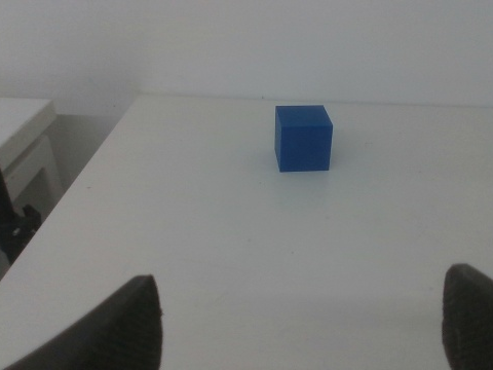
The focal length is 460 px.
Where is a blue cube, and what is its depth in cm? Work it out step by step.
Pixel: (303, 123)
Opposite edges: (304, 106), (304, 171)
Span in pixels = 171 - 106 = 65 px
Actual span ~ 6.7 cm
Depth = focal length * actual span / span in pixels = 460 * 6.7 / 65 = 47.4 cm
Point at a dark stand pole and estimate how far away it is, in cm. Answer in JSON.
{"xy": [15, 227], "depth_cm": 46.7}
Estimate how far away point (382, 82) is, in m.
0.614
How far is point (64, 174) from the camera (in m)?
0.706
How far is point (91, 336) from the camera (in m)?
0.087
